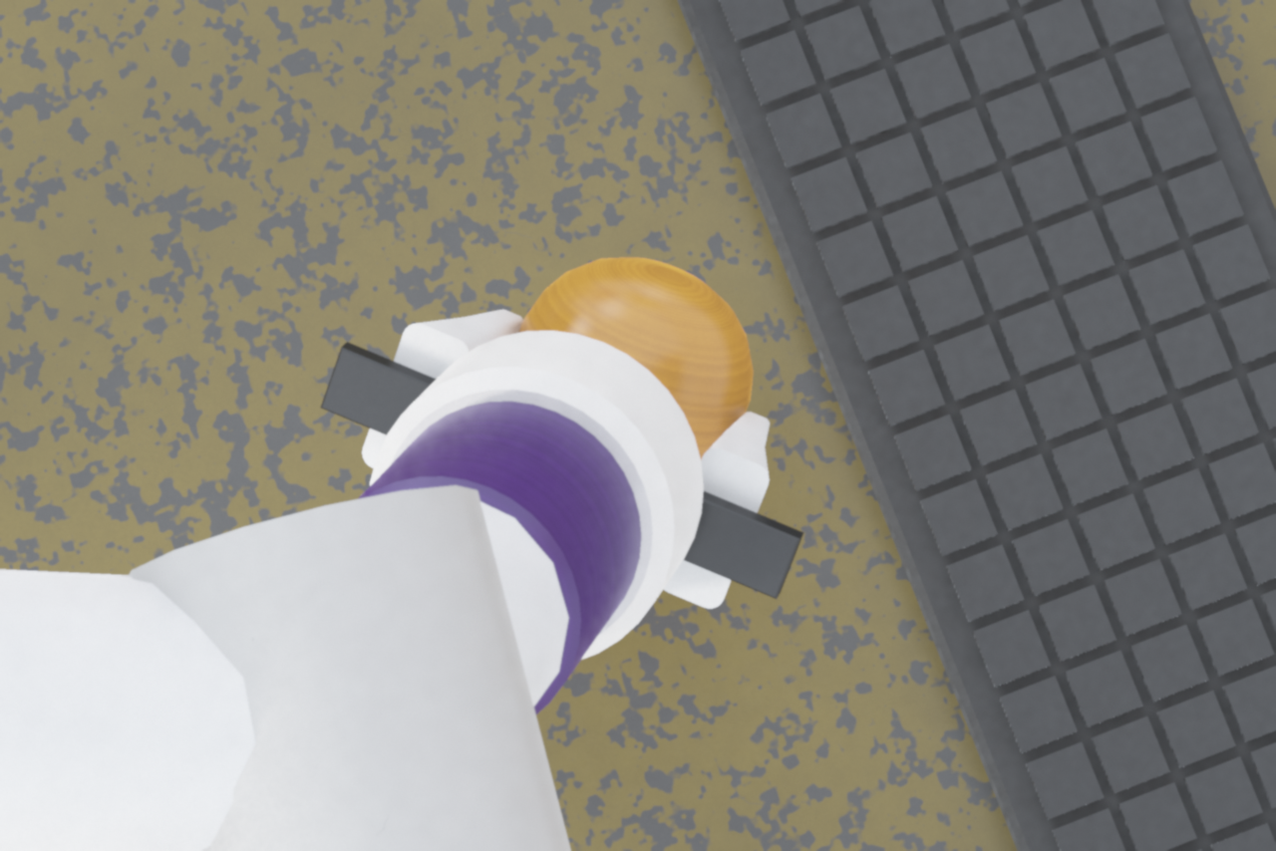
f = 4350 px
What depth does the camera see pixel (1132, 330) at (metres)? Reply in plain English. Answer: From where the picture was taken, pixel (1132, 330) is about 1.180 metres away.
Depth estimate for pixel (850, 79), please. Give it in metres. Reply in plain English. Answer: The distance from the camera to pixel (850, 79) is 1.192 metres.
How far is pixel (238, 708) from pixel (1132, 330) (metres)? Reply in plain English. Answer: As the crow flies, pixel (238, 708) to pixel (1132, 330) is 0.413 metres.
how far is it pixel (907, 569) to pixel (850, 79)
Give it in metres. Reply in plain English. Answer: The distance separating pixel (907, 569) and pixel (850, 79) is roughly 0.135 metres.
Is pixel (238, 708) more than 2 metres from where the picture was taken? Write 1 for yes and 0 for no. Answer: 0
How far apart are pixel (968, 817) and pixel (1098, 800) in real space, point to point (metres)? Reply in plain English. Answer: Measured point to point, pixel (968, 817) and pixel (1098, 800) are 0.037 metres apart.
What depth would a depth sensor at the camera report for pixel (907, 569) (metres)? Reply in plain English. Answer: From the viewpoint of this photo, pixel (907, 569) is 1.178 metres away.
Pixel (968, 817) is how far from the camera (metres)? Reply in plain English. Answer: Pixel (968, 817) sits 1.179 metres from the camera.
